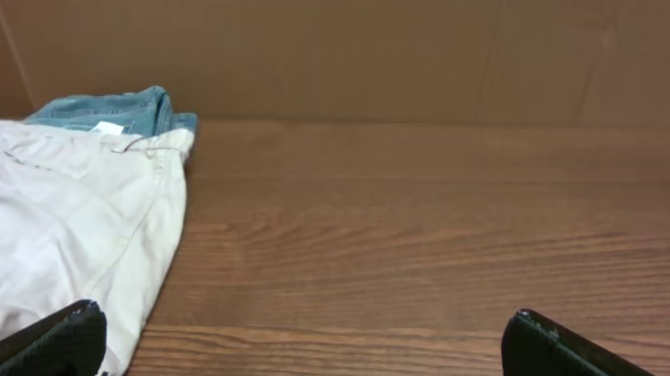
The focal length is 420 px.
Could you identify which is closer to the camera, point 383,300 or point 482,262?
point 383,300

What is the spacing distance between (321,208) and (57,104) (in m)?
0.403

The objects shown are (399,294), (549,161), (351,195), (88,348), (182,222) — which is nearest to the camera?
(88,348)

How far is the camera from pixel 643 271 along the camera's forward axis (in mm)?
375

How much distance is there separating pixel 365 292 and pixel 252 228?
12.8cm

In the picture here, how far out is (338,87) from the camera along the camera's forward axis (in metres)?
0.602

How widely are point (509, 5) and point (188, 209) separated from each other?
468mm

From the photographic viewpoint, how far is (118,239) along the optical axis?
0.338 meters

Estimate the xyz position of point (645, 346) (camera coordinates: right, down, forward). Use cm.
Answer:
(21.6, 11.1, 30.9)

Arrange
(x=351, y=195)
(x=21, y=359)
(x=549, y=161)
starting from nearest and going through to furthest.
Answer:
(x=21, y=359)
(x=351, y=195)
(x=549, y=161)

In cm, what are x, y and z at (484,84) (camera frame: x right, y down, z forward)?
(21.0, -14.5, 60.1)

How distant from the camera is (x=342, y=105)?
2.023 ft

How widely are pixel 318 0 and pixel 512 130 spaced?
0.327 meters

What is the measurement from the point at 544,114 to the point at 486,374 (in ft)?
1.509

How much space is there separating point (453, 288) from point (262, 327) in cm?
15.5

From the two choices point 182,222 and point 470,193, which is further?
point 470,193

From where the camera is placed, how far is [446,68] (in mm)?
588

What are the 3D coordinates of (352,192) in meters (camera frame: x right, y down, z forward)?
(0.018, 0.005, 0.464)

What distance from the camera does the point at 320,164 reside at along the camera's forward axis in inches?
20.29

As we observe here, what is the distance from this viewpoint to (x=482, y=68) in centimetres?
58.7

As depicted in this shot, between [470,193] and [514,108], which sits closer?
[470,193]

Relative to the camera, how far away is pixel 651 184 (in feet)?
1.644

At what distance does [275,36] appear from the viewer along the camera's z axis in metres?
0.563
